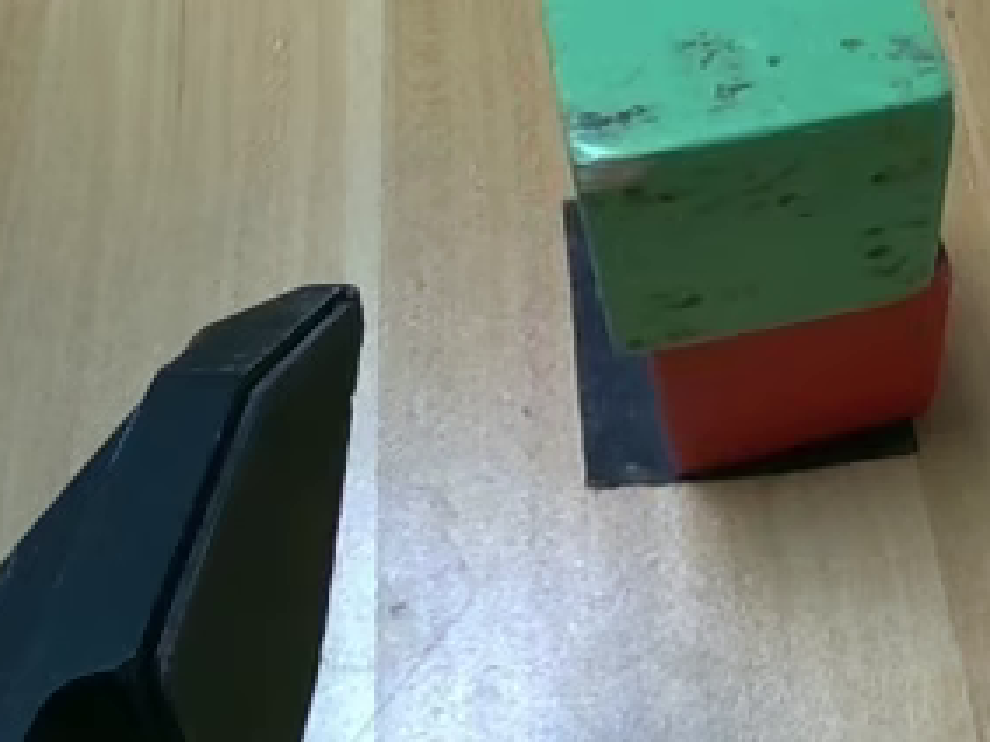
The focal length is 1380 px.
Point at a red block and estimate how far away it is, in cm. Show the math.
Location: (746, 400)
Edge pixels: (663, 426), (944, 328)
Size in pixels = sqrt((944 - 663)^2 + (426 - 328)^2) = 298 px
Physical size: about 4.1 cm
Distance from the camera = focal length * physical size / size in pixels = 1380 * 4.1 / 298 = 19.0 cm
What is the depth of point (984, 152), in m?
0.234
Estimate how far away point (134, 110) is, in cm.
26.5
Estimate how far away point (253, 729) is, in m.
0.097
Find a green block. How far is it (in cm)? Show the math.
Location: (753, 96)
Edge pixels: (568, 131), (942, 57)
Size in pixels = sqrt((942 - 568)^2 + (131 - 57)^2) = 381 px
Physical size: about 4.1 cm
Distance from the camera = focal length * physical size / size in pixels = 1380 * 4.1 / 381 = 14.9 cm
